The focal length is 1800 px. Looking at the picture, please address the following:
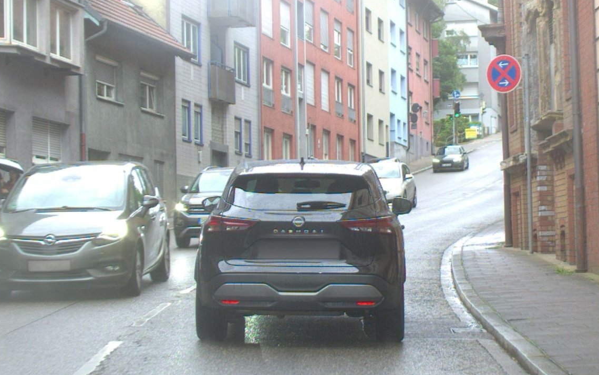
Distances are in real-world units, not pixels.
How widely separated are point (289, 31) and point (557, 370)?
5972 cm

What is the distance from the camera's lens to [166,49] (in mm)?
54401

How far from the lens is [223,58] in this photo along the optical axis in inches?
2417

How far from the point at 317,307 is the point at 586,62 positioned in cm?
1089

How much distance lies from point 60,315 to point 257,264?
4684 mm

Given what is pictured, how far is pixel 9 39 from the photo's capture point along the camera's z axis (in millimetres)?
41297

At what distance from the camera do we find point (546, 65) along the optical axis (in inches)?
1120

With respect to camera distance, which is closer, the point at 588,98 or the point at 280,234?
the point at 280,234

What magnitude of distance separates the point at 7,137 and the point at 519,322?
26558mm

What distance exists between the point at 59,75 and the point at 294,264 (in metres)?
30.9

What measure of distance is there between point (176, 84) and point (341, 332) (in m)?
41.6

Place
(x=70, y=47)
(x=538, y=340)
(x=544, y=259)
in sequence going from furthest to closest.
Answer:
(x=70, y=47) → (x=544, y=259) → (x=538, y=340)

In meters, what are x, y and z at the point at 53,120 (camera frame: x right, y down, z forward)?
(-6.16, -1.67, 44.96)

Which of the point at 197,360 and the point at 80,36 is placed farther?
the point at 80,36

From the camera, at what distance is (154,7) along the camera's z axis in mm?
56867

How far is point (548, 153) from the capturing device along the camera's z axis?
2808 cm

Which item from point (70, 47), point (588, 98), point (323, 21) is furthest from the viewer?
point (323, 21)

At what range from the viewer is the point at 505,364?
14.0 m

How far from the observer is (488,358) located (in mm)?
14575

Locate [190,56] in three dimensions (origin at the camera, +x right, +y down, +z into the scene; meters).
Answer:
(-3.47, -4.15, 57.48)

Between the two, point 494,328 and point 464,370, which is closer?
point 464,370

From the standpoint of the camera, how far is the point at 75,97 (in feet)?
151

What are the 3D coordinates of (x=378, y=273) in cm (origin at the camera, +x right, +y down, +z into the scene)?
(64, 69, 1465)
